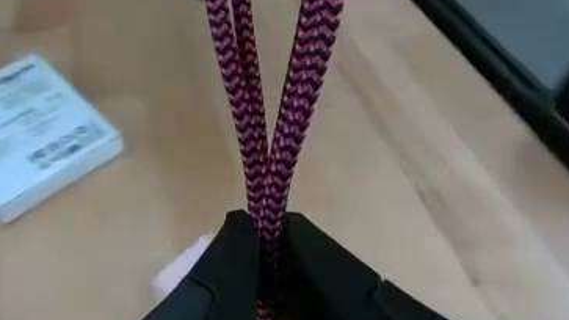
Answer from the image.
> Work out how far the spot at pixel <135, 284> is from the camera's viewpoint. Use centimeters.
approximately 25.6 centimetres
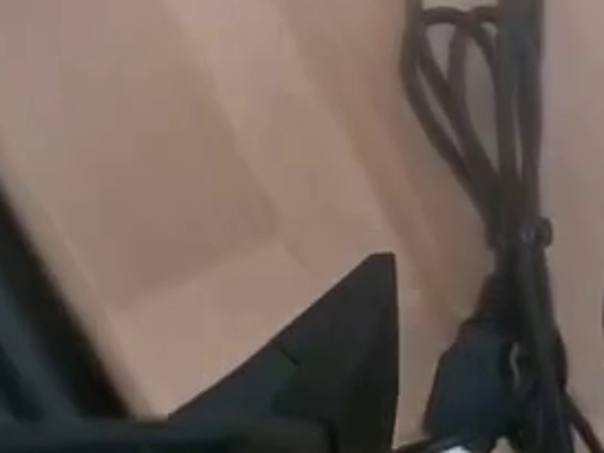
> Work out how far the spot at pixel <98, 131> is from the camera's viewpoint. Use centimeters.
approximately 15.7 centimetres
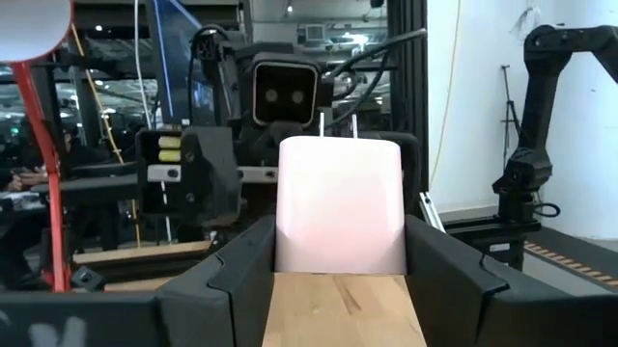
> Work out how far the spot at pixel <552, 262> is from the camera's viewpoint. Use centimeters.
approximately 212.9 centimetres
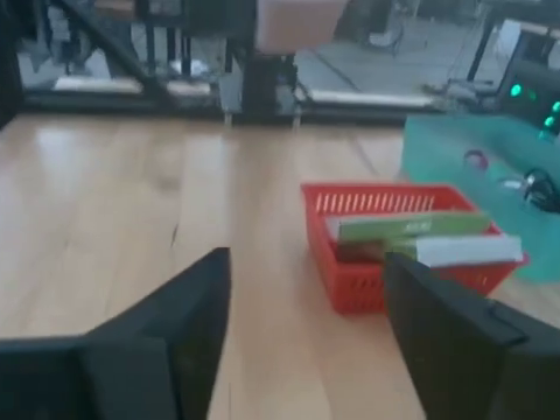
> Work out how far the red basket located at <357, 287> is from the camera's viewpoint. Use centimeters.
approximately 25.7 centimetres
